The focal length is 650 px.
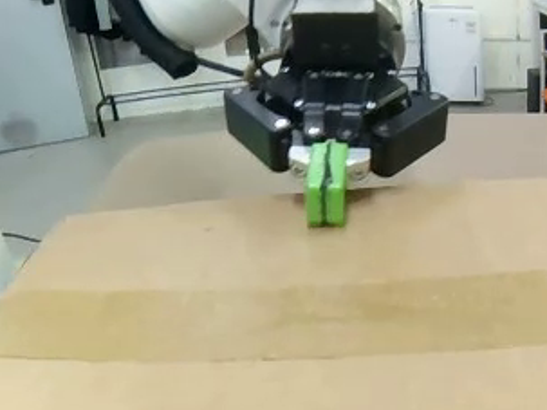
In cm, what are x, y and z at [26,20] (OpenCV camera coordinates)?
(-143.7, -114.4, 356.1)

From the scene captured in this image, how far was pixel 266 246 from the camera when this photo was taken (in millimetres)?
286

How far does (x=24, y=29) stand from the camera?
3.58 metres

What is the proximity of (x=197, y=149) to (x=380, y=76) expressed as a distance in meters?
0.41

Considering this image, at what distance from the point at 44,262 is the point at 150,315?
82 mm

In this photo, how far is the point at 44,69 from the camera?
370.1cm

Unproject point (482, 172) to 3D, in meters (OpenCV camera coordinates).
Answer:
(0.205, -0.036, 0.609)

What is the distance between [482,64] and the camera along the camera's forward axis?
148.17 inches

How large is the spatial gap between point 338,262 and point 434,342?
0.218ft

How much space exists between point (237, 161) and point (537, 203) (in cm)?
43.1

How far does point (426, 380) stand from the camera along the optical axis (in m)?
0.19

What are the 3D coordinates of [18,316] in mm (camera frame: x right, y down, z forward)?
(-105, 45, 249)

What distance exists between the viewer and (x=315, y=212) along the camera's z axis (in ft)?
0.97

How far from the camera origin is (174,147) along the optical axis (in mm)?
765

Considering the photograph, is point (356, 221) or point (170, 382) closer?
point (170, 382)

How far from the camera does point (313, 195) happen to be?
0.29 meters

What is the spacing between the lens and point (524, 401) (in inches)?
7.01

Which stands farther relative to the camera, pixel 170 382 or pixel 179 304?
pixel 179 304

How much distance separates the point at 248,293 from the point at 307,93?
0.474ft

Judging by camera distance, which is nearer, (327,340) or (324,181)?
(327,340)

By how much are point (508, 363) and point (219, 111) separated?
13.178ft

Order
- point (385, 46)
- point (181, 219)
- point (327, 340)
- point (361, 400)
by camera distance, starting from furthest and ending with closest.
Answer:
1. point (385, 46)
2. point (181, 219)
3. point (327, 340)
4. point (361, 400)

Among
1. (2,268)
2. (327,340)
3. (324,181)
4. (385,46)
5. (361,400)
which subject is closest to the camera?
(361,400)
